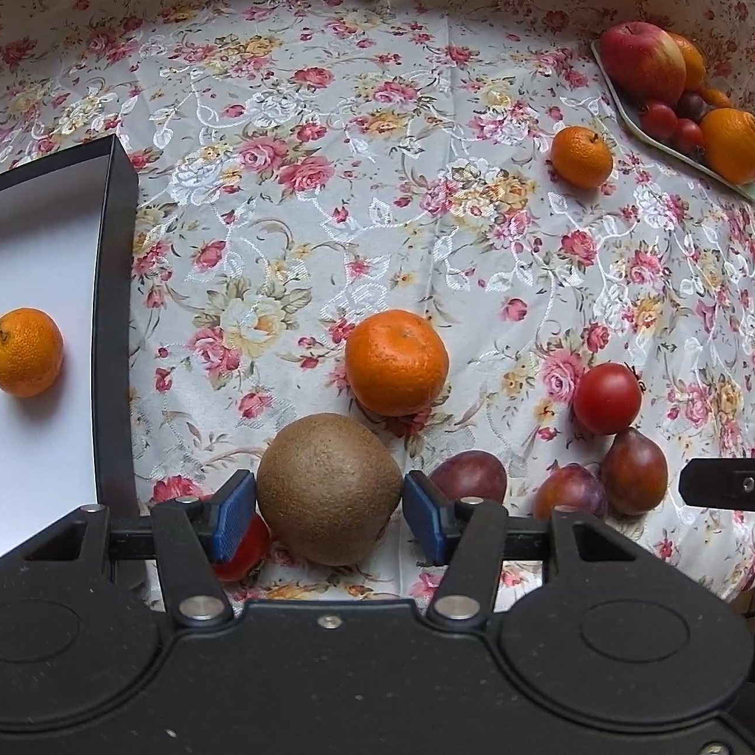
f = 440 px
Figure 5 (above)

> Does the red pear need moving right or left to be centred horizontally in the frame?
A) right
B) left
B
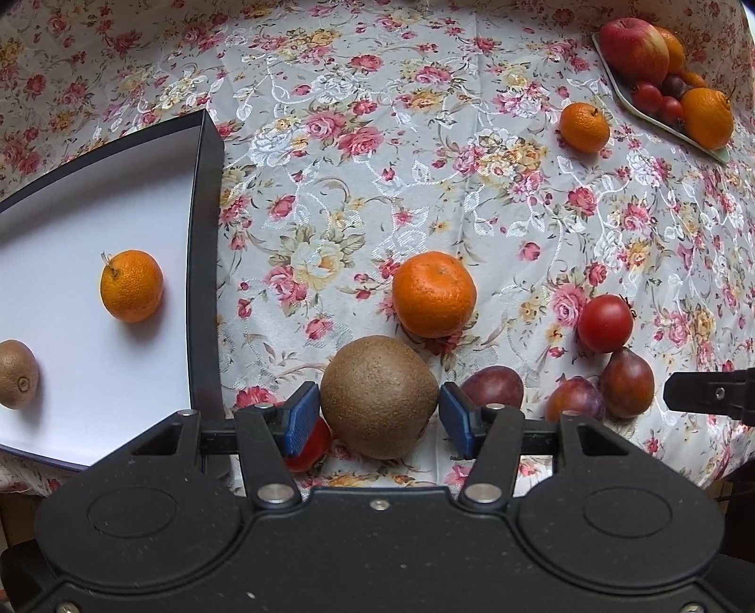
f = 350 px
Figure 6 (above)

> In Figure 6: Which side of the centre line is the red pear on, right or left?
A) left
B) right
B
